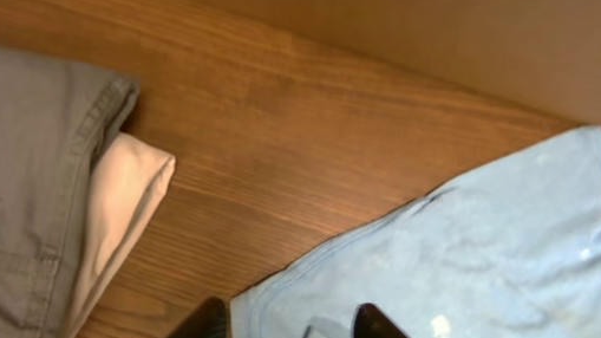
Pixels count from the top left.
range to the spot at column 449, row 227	12.4 in
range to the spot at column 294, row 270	11.7 in
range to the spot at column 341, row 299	11.6 in
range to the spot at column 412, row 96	13.5 in
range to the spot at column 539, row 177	13.1 in
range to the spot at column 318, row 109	13.1 in
